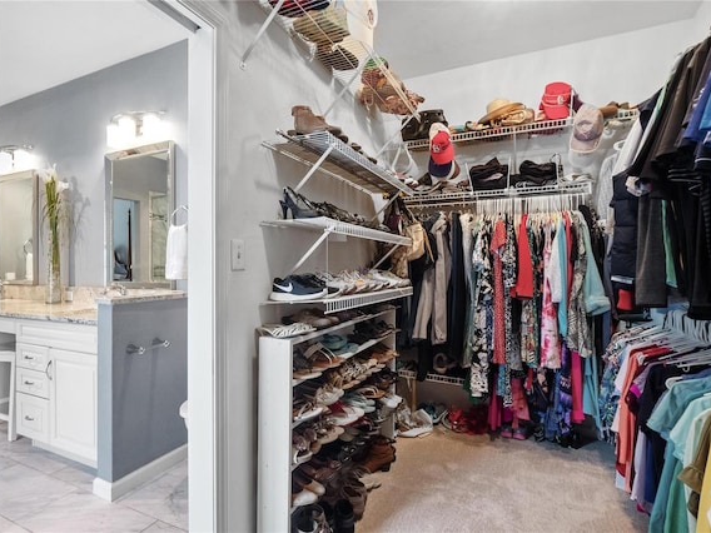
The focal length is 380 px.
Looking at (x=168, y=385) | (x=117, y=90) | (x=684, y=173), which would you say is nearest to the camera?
(x=684, y=173)

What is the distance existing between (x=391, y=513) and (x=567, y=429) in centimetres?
129

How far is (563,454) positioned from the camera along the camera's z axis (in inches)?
92.1

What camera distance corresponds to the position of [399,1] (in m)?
2.18

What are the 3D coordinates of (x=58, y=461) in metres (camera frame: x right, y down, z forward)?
(-1.75, 1.15, 2.25)

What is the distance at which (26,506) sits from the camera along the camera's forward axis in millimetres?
1828

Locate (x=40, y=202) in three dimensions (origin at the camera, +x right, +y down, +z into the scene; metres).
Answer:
(-2.49, -0.51, 3.02)

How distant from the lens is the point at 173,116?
2.48m

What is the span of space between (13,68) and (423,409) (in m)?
3.78

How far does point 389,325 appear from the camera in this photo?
235 cm

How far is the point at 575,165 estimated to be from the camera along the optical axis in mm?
2660

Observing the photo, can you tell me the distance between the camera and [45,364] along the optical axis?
219cm

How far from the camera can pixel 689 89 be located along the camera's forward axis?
1.06 meters

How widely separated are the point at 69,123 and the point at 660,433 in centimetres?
390

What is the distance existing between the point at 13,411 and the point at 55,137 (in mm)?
1987

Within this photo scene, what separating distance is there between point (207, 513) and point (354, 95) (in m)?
2.28

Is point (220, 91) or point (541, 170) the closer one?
point (220, 91)

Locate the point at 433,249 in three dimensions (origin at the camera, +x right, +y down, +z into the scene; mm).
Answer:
(530, -115, 2597)

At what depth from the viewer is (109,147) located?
2645mm

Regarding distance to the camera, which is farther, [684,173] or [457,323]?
[457,323]

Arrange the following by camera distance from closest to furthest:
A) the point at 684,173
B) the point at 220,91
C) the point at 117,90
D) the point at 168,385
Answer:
the point at 684,173 < the point at 220,91 < the point at 168,385 < the point at 117,90

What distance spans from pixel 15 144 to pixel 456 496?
417cm
